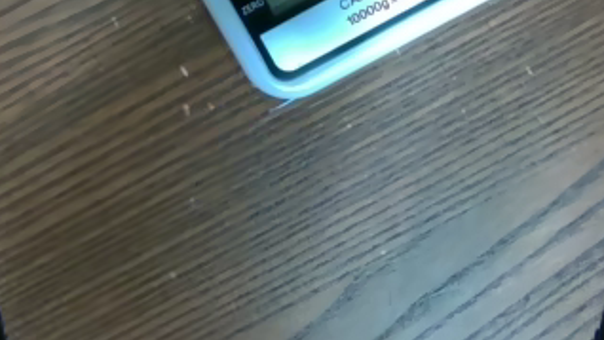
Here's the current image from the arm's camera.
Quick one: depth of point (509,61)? 17.4 centimeters
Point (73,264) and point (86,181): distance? 2.7 centimeters
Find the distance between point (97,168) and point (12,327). 5.8 centimeters
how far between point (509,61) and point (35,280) 15.3 centimeters
